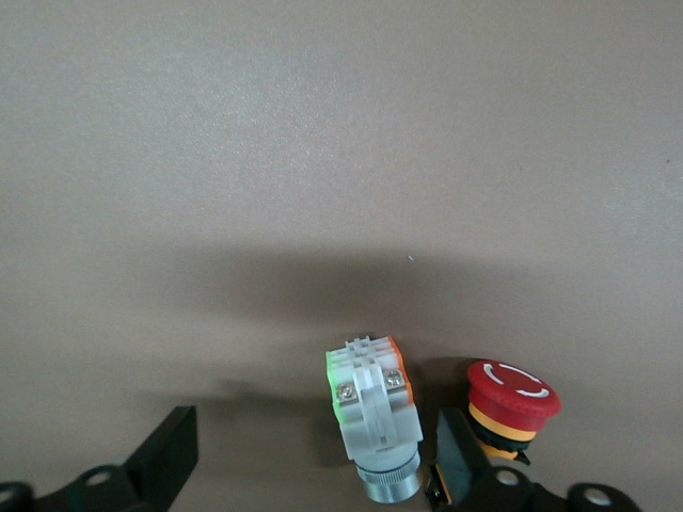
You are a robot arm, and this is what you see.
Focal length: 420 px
Q: Is the pale green-tinted button at 371,411 on the left or right of the gripper as seen in the photo?
A: Right
Q: Vertically, in the tool's frame, how far is it from the tool tip's line to the pale green-tinted button at 371,411?
A: Up 4 millimetres
